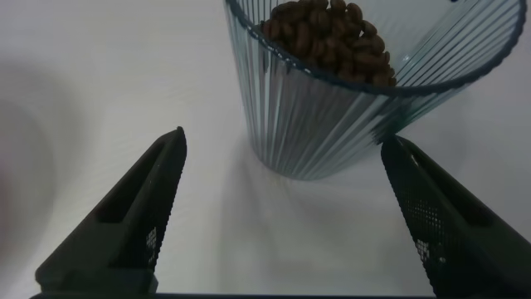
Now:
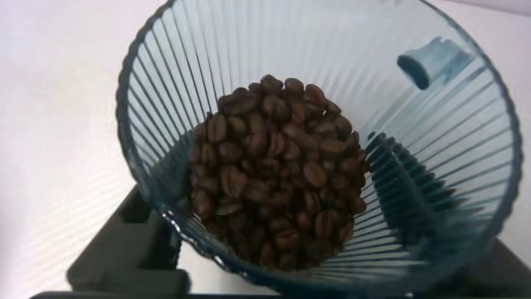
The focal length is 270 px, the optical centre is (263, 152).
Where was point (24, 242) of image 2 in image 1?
[100, 130]
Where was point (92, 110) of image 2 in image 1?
[151, 30]
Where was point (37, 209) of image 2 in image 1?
[109, 106]
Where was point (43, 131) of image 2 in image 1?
[111, 45]
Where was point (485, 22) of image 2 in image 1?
out of view
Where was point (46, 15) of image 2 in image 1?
out of view
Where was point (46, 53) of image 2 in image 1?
out of view
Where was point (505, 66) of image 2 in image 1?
out of view
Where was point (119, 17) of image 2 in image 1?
out of view
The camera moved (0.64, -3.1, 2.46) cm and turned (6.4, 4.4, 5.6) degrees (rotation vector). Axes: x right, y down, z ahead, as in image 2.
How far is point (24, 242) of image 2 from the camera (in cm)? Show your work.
Match in image 1: (100, 130)
Lens distortion: small
Corrected for the turn = (100, 130) rotated by (-6.4, -4.4, -5.6) degrees = (70, 178)
Shift in y = 178 - 242 = -64 px
Pixels from centre = 178 - 152 = 26 px
Depth = (focal length * move down - pixels from centre * move ahead) / shift = (270 * (-3.1) - 26 * 2.46) / (-64) = (-837 - 63.96) / (-64) = -900.96 / (-64) = 14.1 cm
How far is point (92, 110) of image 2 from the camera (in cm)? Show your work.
Match in image 1: (151, 30)
Lens distortion: small
Corrected for the turn = (151, 30) rotated by (-6.4, -4.4, -5.6) degrees = (121, 73)
Shift in y = 73 - 110 = -37 px
Pixels from centre = 73 - 152 = -79 px
Depth = (focal length * move down - pixels from centre * move ahead) / shift = (270 * (-3.1) - (-79) * 2.46) / (-37) = (-837 - (-194.34)) / (-37) = -642.66 / (-37) = 17.4 cm
